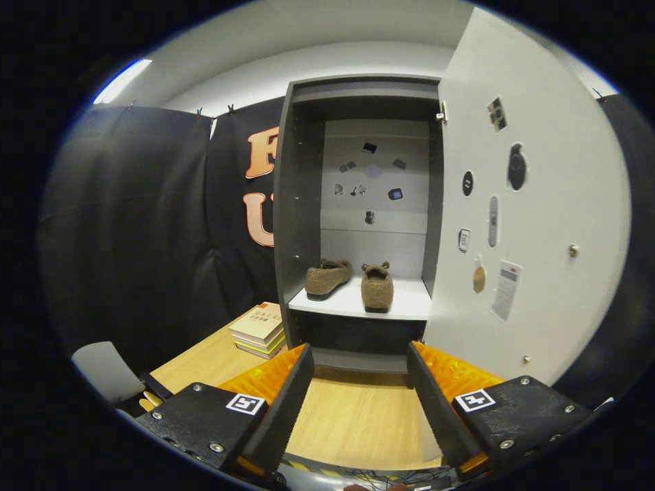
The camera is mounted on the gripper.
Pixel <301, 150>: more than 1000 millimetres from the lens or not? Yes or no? No.
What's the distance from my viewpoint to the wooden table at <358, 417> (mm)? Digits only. 396
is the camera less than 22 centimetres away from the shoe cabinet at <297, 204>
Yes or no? No.
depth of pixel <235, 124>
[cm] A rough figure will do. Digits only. 103
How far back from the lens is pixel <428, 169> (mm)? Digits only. 615
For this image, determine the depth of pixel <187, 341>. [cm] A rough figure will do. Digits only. 93
